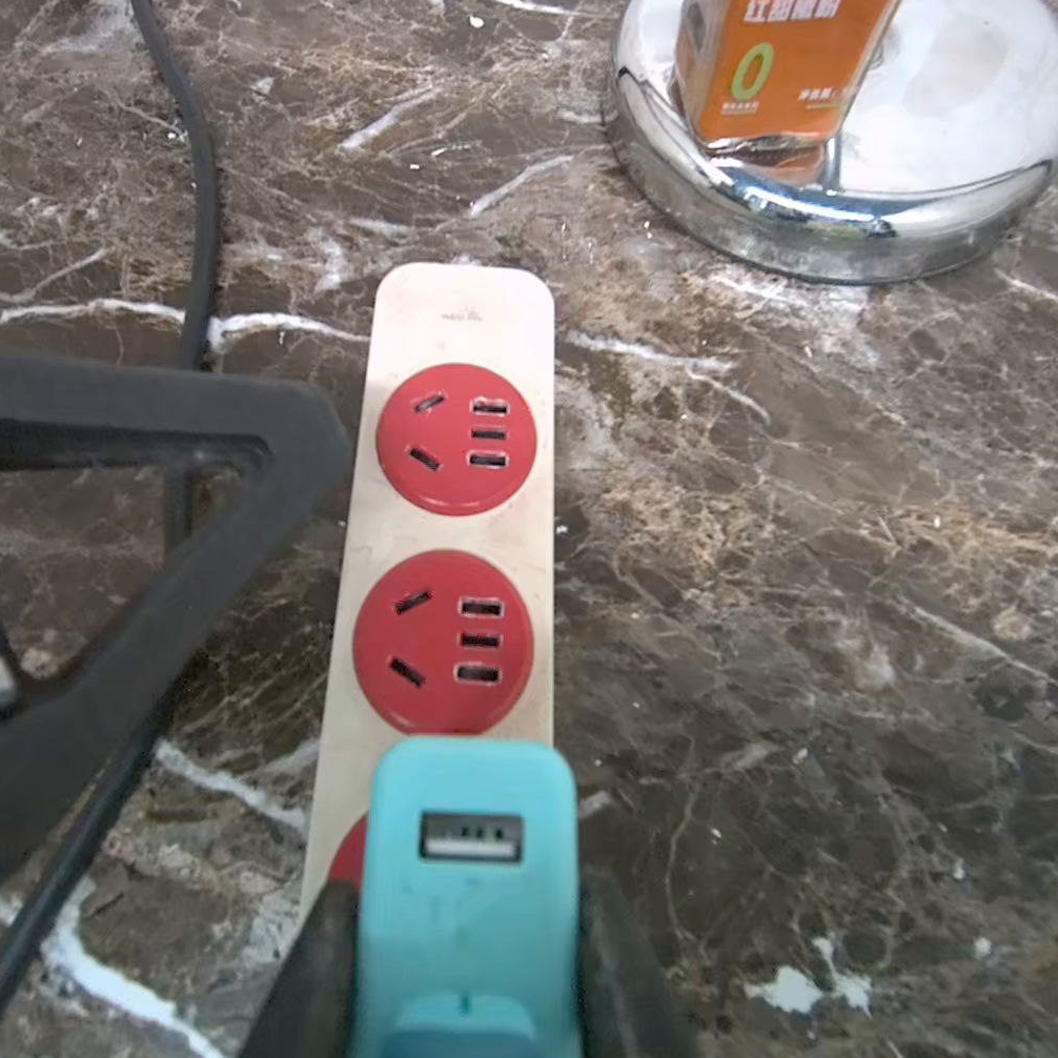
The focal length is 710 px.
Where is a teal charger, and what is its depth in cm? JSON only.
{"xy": [465, 1038], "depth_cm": 7.4}
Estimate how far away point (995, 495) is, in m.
0.185
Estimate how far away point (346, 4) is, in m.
0.277
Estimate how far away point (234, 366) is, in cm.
21.1
